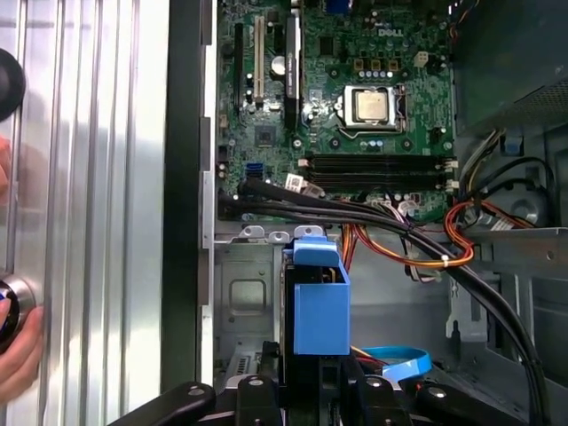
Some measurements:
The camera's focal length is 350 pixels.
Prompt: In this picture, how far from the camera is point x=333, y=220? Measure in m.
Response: Close to 0.28m.

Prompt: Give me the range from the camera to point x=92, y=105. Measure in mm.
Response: 372mm or so.

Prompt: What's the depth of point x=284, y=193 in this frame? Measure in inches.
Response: Approximately 11in.

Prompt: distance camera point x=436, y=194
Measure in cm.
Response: I'd estimate 36cm.

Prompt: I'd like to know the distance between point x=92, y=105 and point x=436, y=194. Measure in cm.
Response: Just about 37cm.

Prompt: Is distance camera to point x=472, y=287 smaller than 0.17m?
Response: No.

